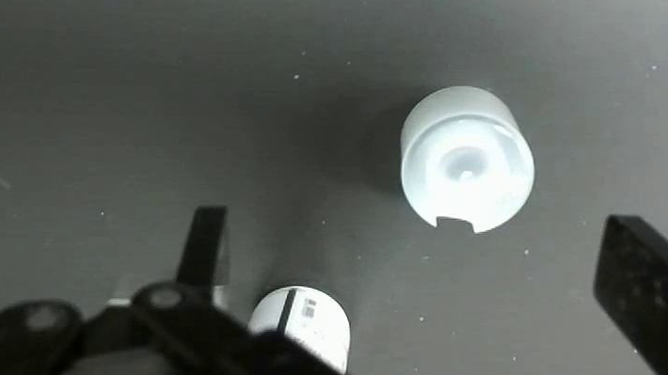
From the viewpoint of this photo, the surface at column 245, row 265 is 41.4 cm away.
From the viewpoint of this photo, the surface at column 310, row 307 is 39.8 cm away.
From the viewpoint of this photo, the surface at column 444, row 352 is 42.3 cm away.
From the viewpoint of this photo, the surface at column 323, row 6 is 34.9 cm away.
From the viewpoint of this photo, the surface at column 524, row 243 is 39.1 cm away.
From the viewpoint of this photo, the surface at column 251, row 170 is 38.9 cm away.
